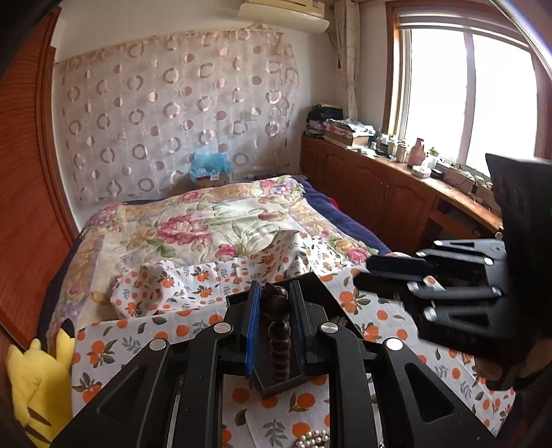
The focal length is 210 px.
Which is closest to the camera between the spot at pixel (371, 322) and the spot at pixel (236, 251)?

the spot at pixel (371, 322)

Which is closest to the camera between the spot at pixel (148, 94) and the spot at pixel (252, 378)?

the spot at pixel (252, 378)

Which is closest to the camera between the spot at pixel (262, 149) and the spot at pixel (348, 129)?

the spot at pixel (348, 129)

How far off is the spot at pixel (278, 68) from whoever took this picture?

about 5.1 feet

